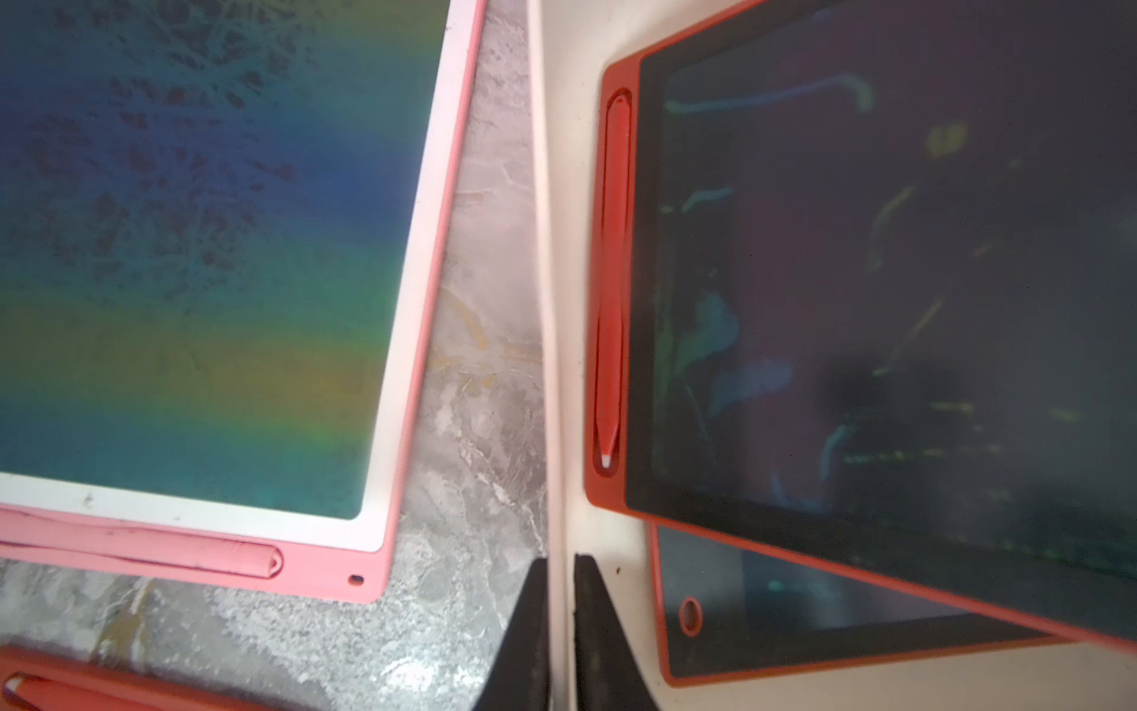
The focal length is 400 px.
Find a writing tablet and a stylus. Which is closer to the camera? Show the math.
Writing tablet: at (862, 388), depth ≈ 8.3 cm
Stylus: at (617, 127), depth ≈ 12.8 cm
Depths: 8.3 < 12.8
Answer: writing tablet
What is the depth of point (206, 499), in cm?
12.8
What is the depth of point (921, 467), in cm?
7.6
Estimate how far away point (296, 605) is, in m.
0.133
